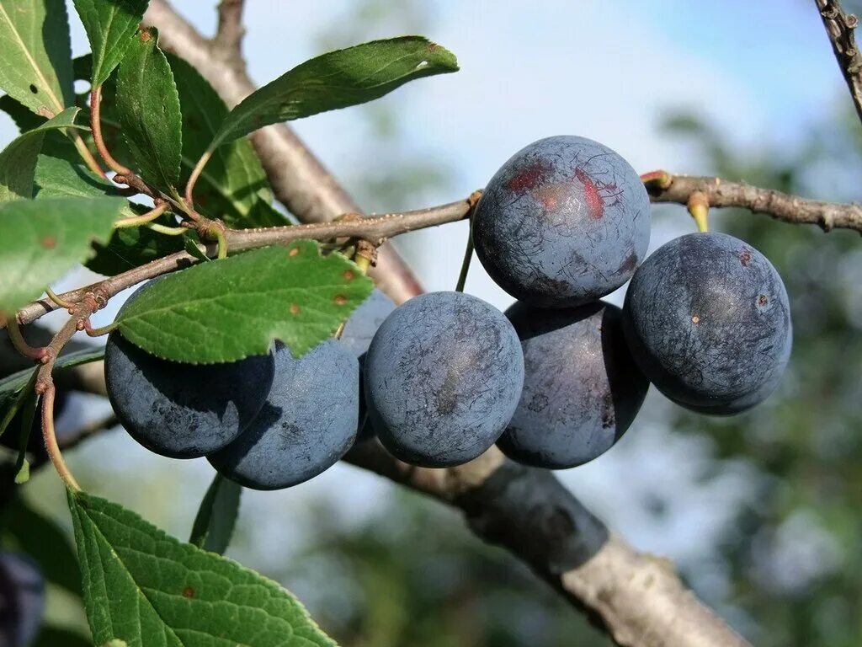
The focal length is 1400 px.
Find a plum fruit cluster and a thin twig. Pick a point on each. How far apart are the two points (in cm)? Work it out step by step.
Plum fruit cluster: pixel (482, 349), depth ≈ 18.3 cm
Thin twig: pixel (258, 241), depth ≈ 18.7 cm
Offset in the image plane ≈ 3.3 cm
Depth offset = 18.7 − 18.3 = 0.4 cm
Straight-line distance = √(offset in the image plane² + depth offset²) = √(3.3² + 0.4²) = 3.3 cm
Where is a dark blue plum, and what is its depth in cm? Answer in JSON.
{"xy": [710, 323], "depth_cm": 19.0}
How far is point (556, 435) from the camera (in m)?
0.201
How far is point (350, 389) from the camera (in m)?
0.187
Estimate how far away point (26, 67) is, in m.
0.207
